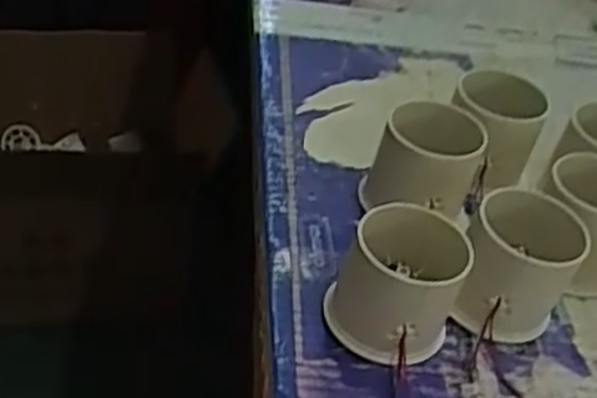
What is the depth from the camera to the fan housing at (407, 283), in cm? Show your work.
Opposite edges: (430, 209), (366, 359)
True span across the view ~ 7.4 cm
Span in the image = sqrt((430 - 366)**2 + (359 - 209)**2) = 163 px
Focal length ~ 870 px
Depth = focal length * true span / span in the image = 870 * 7.4 / 163 = 39.5 cm
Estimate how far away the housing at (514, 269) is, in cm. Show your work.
Opposite edges: (548, 195), (476, 332)
True span across the view ~ 7.3 cm
Span in the image = sqrt((548 - 476)**2 + (332 - 195)**2) = 155 px
Depth = focal length * true span / span in the image = 870 * 7.3 / 155 = 41.0 cm
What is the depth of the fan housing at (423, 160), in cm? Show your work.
Opposite edges: (415, 101), (367, 210)
True span across the view ~ 6.2 cm
Span in the image = sqrt((415 - 367)**2 + (210 - 101)**2) = 119 px
Depth = focal length * true span / span in the image = 870 * 6.2 / 119 = 45.3 cm
